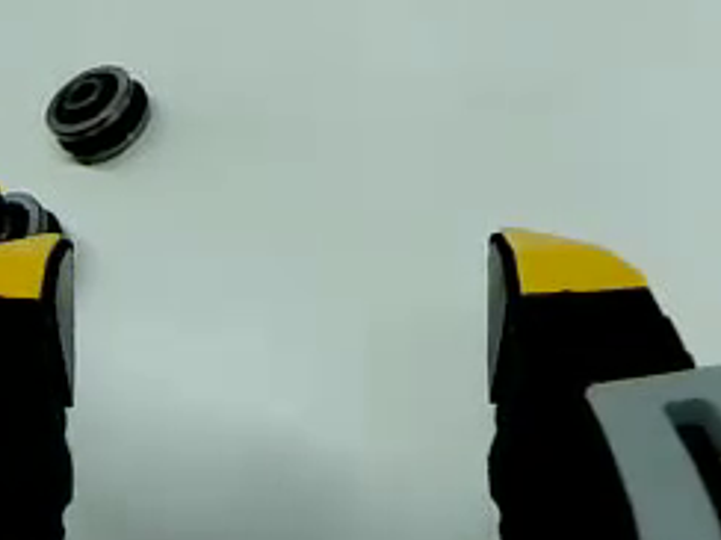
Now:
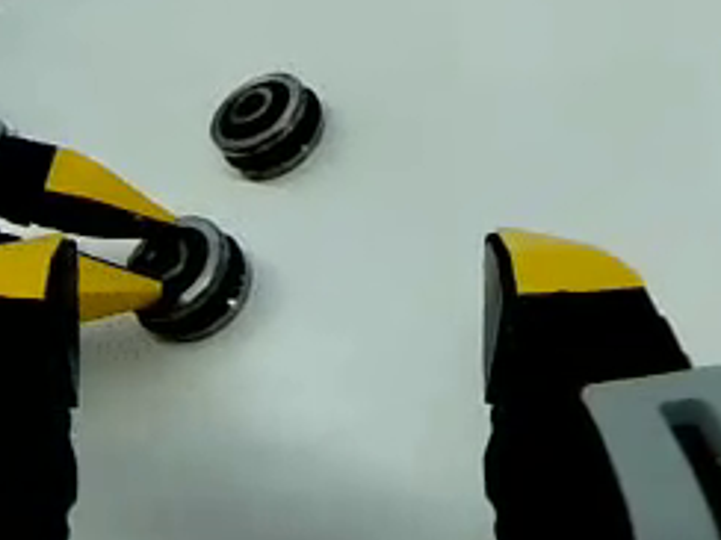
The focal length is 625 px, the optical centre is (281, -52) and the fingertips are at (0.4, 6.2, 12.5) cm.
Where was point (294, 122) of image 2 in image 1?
[119, 111]
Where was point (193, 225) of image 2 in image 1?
[17, 201]
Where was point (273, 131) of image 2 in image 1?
[100, 118]
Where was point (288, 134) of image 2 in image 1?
[114, 121]
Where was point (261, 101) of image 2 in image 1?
[92, 90]
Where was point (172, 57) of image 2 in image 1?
[30, 44]
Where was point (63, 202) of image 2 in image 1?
out of view
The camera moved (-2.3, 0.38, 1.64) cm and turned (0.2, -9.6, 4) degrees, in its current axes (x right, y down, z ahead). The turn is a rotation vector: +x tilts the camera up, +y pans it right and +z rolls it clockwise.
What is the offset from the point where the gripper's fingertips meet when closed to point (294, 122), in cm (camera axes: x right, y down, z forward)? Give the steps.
Same point in image 1: (119, 111)
Lens distortion: too large to triangulate
Estimated depth: about 22.2 cm
Right of the camera: about 0.5 cm
Down from the camera: about 6.4 cm
From the fingertips = (right, down, depth) - fingertips = (0.5, 6.4, 22.2) - (0.4, 6.2, 12.5) = (0.1, 0.2, 9.7) cm
If I closed now, would that point be between the fingertips? no
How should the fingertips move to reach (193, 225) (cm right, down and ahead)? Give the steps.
Same point in image 1: (17, 201)
Lens distortion: too large to triangulate
Estimated depth: about 19.3 cm
Right of the camera: about -2.9 cm
Down from the camera: about 9.3 cm
From the fingertips = (right, down, depth) - fingertips = (-2.9, 9.3, 19.3) - (0.4, 6.2, 12.5) = (-3.3, 3.1, 6.8) cm
If I closed now, would that point be between the fingertips? no
